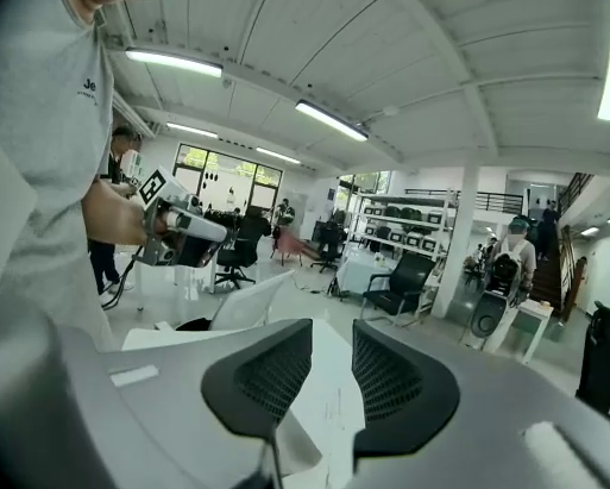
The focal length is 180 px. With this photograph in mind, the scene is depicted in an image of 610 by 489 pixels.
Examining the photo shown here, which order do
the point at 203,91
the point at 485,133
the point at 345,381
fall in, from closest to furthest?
1. the point at 345,381
2. the point at 485,133
3. the point at 203,91

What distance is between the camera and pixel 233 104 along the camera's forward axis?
2731mm

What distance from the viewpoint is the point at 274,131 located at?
3.695 metres

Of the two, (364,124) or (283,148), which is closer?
(364,124)

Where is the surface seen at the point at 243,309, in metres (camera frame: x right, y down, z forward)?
(-0.250, 0.261, 0.697)

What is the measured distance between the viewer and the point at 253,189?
225.32 inches

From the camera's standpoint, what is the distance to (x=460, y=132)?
1732mm

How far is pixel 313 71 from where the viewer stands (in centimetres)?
164.0

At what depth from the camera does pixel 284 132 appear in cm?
367.3

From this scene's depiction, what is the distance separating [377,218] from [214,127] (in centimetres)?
446.1

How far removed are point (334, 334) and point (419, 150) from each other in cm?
364.7

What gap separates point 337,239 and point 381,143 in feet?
7.212

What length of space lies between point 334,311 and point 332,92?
3.036 metres

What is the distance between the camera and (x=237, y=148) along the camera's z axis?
5.193m

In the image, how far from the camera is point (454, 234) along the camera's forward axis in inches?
88.71

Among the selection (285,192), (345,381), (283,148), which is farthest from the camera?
(285,192)

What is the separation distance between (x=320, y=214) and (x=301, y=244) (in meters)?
2.162

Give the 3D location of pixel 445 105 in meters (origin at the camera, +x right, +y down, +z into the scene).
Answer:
(1.654, -1.712, 1.401)

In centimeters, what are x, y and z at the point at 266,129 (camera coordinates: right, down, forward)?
(-93.8, -259.6, 364.4)

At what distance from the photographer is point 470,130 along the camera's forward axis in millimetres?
1573

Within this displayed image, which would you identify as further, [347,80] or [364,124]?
[364,124]

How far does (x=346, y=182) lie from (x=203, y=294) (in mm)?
4898

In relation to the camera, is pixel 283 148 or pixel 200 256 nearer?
pixel 200 256
